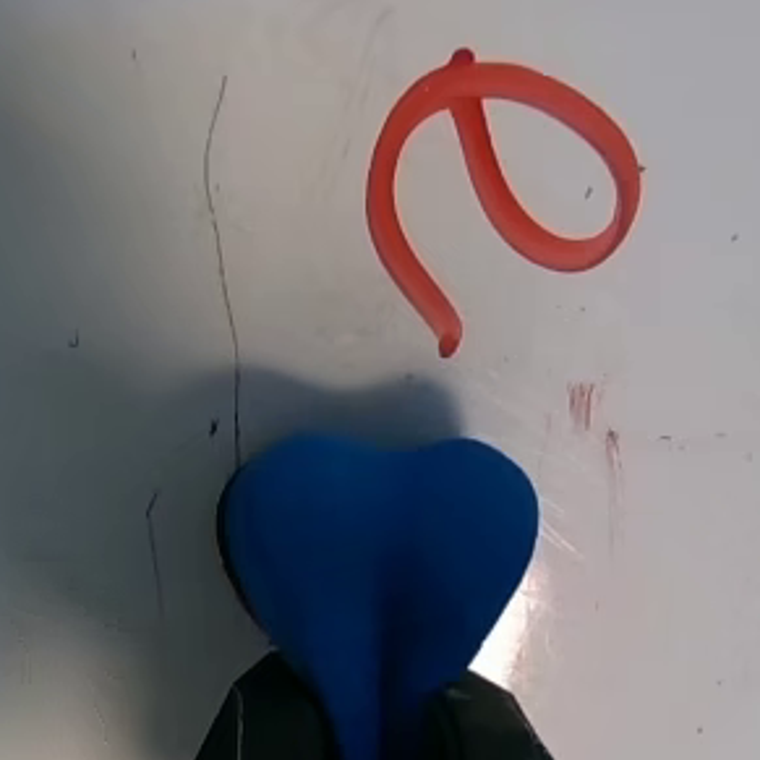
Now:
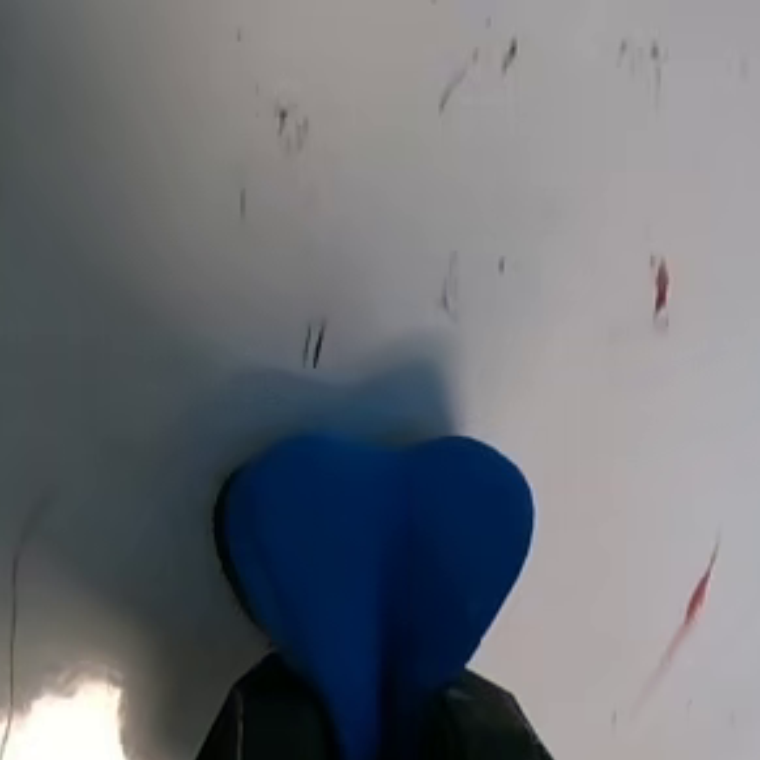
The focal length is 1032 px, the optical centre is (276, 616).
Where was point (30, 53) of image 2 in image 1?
out of view
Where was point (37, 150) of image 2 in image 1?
out of view
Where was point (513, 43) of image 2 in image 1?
out of view
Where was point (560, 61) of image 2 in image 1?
out of view
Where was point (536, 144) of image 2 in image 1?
out of view
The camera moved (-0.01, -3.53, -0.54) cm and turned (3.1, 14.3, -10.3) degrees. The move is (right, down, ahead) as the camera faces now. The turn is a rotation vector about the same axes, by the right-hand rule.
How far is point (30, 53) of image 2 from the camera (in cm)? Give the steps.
In image 1: out of view, so can't triangulate
Estimated depth ≈ 9.6 cm
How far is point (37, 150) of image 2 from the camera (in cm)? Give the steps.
In image 1: out of view, so can't triangulate
Estimated depth ≈ 9.9 cm
